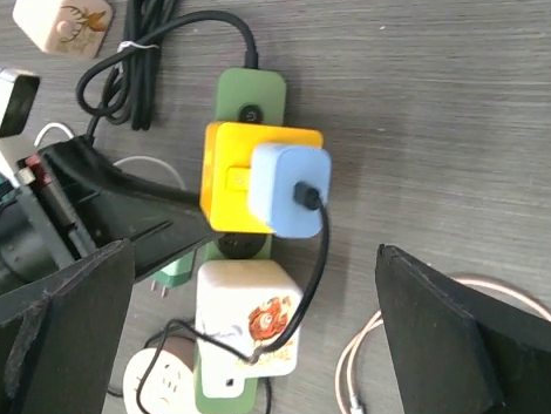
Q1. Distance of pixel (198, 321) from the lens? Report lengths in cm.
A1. Close to 27.2 cm.

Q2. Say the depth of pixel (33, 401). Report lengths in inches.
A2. It's roughly 3.3 in from the lens.

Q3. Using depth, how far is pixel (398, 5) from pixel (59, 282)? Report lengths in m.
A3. Looks like 0.262 m.

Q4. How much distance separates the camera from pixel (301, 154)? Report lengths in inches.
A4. Roughly 8.2 in.

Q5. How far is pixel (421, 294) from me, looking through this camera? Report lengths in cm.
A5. 10.6 cm from the camera.

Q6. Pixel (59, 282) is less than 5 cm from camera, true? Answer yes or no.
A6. no

